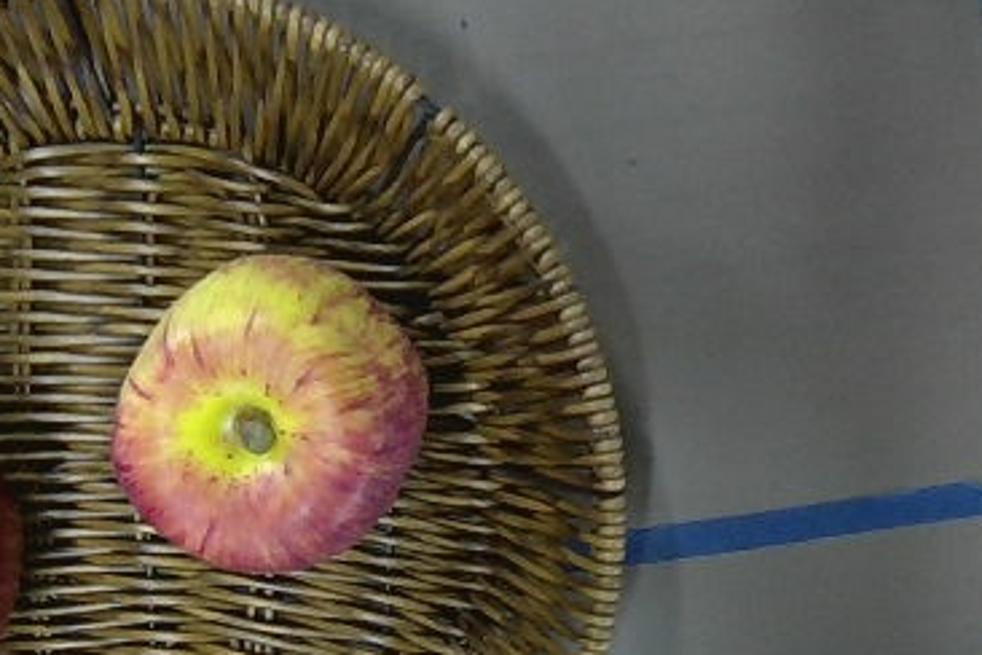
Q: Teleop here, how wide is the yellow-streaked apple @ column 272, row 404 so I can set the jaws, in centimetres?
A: ~6.3 cm
